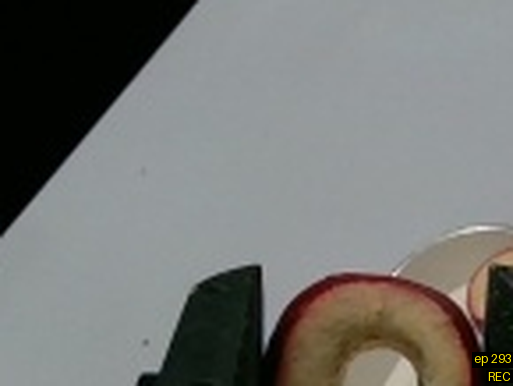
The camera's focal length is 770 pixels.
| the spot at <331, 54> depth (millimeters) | 410 |
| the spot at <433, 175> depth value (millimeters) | 294 |
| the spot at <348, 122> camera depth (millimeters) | 356 |
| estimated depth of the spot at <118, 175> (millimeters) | 469 |
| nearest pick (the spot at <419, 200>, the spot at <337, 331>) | spot at <337, 331> |
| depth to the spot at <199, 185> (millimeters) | 399 |
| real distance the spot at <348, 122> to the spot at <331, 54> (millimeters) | 67 |
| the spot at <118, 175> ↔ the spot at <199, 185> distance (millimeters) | 89 |
